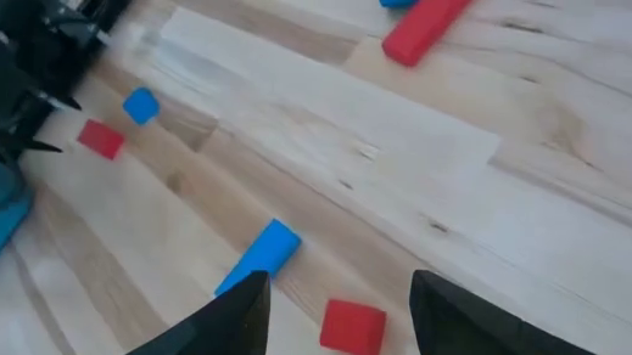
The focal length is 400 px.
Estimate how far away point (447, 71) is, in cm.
29.3
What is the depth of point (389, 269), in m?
0.266
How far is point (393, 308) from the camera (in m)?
0.257
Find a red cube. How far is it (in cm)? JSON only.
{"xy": [101, 139], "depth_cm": 43.7}
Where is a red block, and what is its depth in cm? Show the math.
Position in the image: (353, 323)
Edge pixels: (324, 322), (382, 335)
Span in the image = sqrt((382 - 324)^2 + (335 - 322)^2) = 59 px
True span: about 3.8 cm
Depth = focal length * true span / span in the image = 400 * 3.8 / 59 = 25.8 cm
